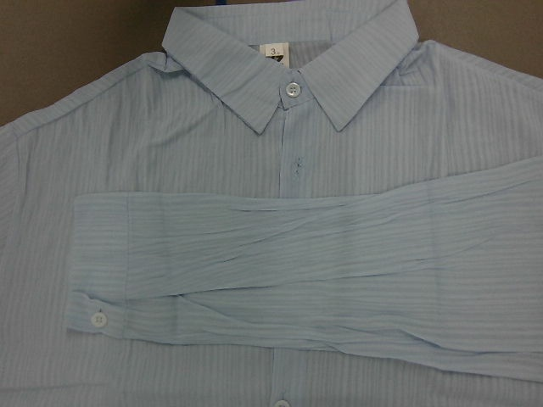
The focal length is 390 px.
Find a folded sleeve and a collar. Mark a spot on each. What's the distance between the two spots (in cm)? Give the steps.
Folded sleeve: at (297, 263), depth ~ 31.6 cm
Collar: at (356, 72), depth ~ 32.7 cm
Difference across the image ~ 16.5 cm
Depth difference = 32.7 - 31.6 = 1.1 cm
Straight-line distance = sqrt(difference across the image**2 + depth difference**2) = sqrt(16.5**2 + 1.1**2) = 16.5 cm
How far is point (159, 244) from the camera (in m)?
0.33
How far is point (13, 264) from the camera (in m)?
0.34
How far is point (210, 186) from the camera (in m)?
0.33
